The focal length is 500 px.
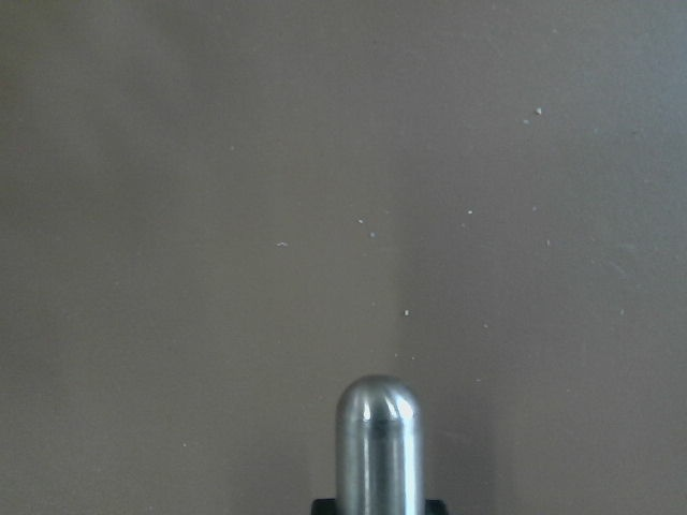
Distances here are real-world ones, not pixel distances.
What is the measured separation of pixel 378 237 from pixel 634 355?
11.3 centimetres

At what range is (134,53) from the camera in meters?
0.193

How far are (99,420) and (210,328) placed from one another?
5.5 cm

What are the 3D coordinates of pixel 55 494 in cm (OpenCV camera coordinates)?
(-11.0, 8.9, 19.0)

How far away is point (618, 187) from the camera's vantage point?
0.653 feet

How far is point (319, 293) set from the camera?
19.4 centimetres

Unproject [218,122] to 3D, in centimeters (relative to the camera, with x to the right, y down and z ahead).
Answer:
(-4.9, -5.3, 19.4)

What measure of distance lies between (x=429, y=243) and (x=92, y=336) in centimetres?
13.5

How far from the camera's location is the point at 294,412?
193 mm

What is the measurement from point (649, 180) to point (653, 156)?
0.033 feet

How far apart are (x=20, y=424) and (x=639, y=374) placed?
24.2 centimetres

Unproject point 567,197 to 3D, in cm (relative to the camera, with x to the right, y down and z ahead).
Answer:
(8.9, -2.5, 19.8)

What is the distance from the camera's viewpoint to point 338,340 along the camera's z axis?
19.4cm

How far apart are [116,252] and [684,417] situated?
23.3 centimetres

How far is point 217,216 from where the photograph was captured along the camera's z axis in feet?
0.635

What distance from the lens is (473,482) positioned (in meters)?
0.195

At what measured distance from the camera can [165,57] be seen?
194mm

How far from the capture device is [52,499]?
0.189 m
